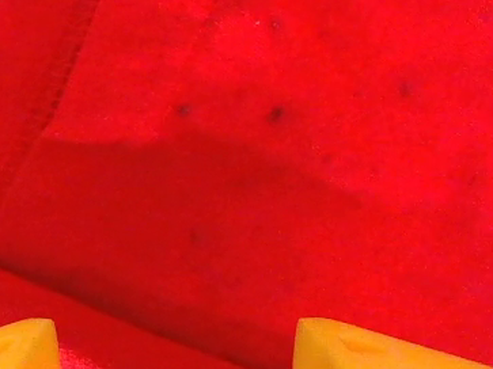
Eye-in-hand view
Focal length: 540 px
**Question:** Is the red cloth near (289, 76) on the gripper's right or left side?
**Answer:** right

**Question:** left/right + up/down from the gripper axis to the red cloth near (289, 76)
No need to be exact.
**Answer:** right by 2 cm / up by 4 cm

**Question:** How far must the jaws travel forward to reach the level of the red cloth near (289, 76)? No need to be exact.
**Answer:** 3 cm

